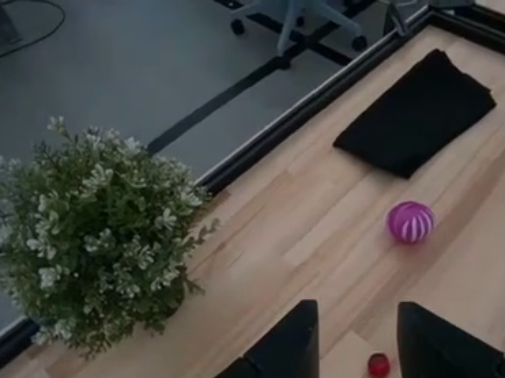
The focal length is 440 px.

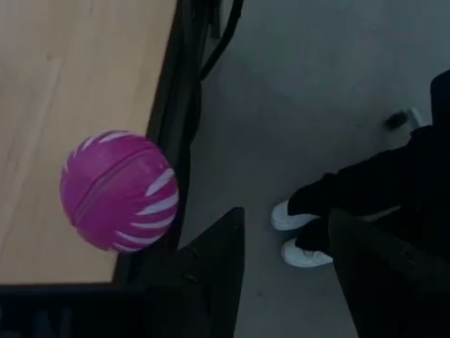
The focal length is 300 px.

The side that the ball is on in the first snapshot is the right.
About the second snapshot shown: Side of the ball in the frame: left.
